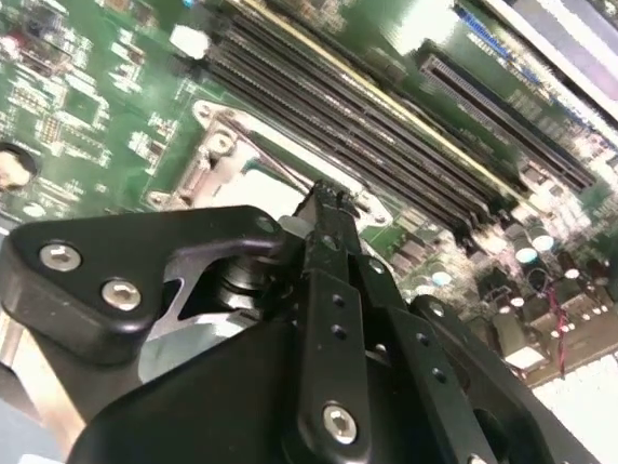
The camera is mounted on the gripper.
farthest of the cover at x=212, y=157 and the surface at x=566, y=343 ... The surface at x=566, y=343
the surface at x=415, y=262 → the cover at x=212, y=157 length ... 11.4 centimetres
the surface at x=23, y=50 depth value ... 15.3 centimetres
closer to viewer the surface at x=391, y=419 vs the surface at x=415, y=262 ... The surface at x=391, y=419
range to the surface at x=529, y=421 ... 8.7 centimetres
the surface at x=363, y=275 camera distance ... 11.6 centimetres
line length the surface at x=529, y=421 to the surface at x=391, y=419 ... 3.3 centimetres
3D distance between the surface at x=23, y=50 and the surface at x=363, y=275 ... 14.7 centimetres
